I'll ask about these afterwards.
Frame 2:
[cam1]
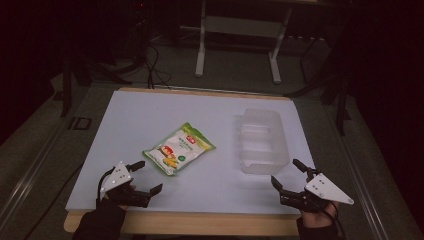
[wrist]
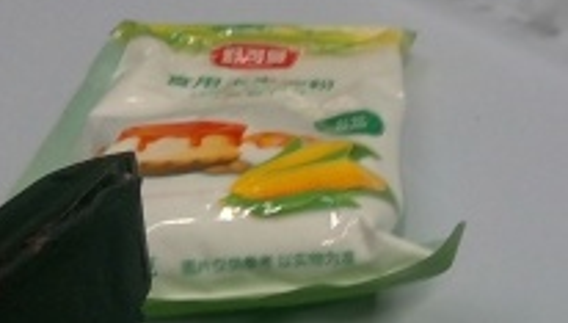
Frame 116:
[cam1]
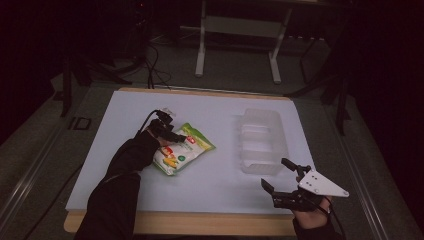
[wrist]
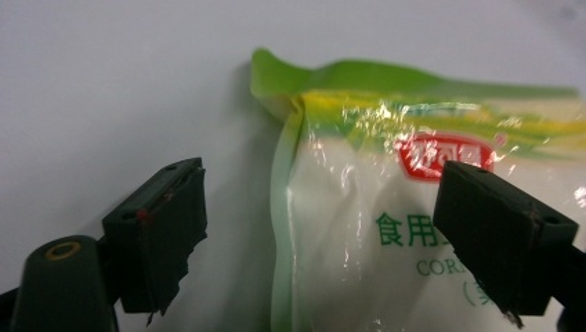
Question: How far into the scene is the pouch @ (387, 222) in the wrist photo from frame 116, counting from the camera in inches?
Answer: 3.8 inches.

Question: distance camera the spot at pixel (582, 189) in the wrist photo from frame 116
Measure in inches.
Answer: Approximately 4.5 inches.

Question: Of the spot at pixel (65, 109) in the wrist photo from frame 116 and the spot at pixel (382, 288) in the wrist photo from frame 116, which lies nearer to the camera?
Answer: The spot at pixel (382, 288) in the wrist photo from frame 116, I think.

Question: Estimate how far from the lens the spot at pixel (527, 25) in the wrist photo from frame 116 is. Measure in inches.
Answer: The camera is 7.3 inches from the spot at pixel (527, 25) in the wrist photo from frame 116.

